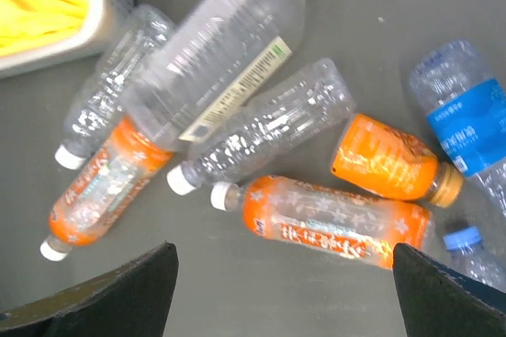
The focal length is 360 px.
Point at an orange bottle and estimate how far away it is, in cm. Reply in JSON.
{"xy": [384, 160], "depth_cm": 31.3}
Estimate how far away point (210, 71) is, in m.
0.338
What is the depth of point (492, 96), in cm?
29.6
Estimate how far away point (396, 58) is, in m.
0.361
